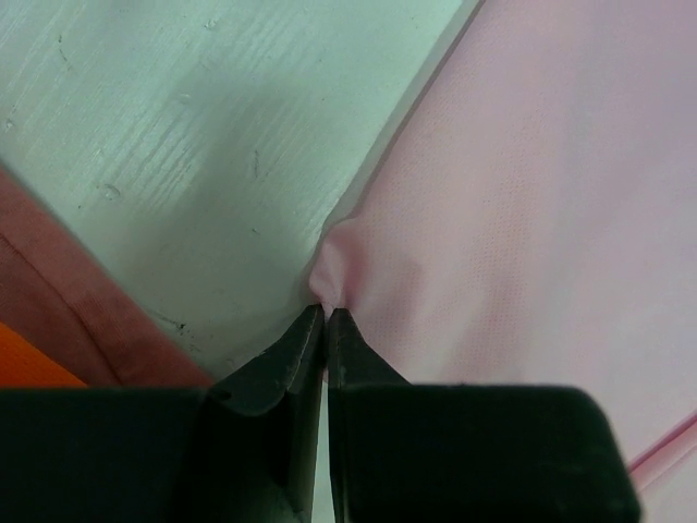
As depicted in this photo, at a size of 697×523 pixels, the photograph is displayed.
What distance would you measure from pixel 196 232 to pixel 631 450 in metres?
0.230

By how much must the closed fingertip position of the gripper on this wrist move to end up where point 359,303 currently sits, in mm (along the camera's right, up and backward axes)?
(11, 5, 1)

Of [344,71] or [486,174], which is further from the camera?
[486,174]

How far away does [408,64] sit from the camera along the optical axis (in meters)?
0.129

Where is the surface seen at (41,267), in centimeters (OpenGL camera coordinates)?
(-8.4, 0.0, -11.7)

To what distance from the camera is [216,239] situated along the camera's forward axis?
13.4cm

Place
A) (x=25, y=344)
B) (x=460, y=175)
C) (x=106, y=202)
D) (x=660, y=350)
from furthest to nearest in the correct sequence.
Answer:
(x=660, y=350), (x=460, y=175), (x=106, y=202), (x=25, y=344)

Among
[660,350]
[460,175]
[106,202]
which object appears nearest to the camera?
[106,202]

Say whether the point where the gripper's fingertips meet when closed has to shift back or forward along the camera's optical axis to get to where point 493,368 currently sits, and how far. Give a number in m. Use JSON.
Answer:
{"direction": "forward", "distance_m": 0.022}

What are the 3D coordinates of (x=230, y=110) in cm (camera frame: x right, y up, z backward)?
(-3.3, 4.6, -12.3)

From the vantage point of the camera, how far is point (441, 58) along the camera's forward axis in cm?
13.1

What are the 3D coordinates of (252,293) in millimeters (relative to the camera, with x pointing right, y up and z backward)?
(-31, -8, -142)

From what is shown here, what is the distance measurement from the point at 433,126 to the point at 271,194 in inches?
2.22

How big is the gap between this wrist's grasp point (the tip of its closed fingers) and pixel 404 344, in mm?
31

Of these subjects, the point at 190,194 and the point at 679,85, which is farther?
the point at 679,85

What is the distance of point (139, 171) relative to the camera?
0.403 ft

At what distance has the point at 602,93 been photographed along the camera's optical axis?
146mm

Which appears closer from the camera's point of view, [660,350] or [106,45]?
[106,45]

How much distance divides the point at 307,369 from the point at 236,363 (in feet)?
0.218

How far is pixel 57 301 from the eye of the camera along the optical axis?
11.9 cm

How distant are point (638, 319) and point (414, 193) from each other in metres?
0.122

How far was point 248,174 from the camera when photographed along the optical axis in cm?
13.0

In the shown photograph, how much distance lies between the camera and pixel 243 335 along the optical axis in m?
0.147

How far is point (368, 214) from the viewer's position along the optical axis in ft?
0.459

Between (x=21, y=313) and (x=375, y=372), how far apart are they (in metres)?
0.099

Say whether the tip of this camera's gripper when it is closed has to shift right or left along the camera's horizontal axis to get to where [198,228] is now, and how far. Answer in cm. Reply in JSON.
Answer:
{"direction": "left", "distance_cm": 3.9}

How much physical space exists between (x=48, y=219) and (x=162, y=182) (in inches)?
1.27
